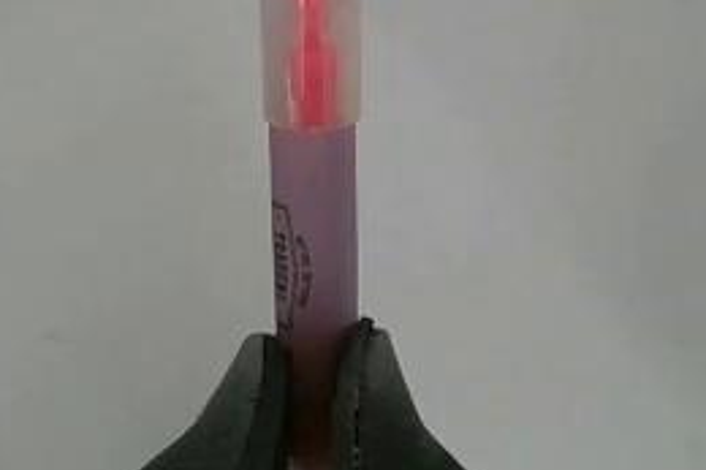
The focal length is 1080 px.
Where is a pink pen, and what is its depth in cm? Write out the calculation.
Pixel: (319, 6)
Endpoints: (272, 217), (354, 217)
Size in pixels = 354 - 272 = 82 px
Physical size ≈ 1.0 cm
Distance from the camera = focal length * physical size / size in pixels = 1080 * 1.0 / 82 = 13.2 cm
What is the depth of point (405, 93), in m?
0.338
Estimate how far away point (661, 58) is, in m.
0.316
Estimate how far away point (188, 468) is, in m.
0.096
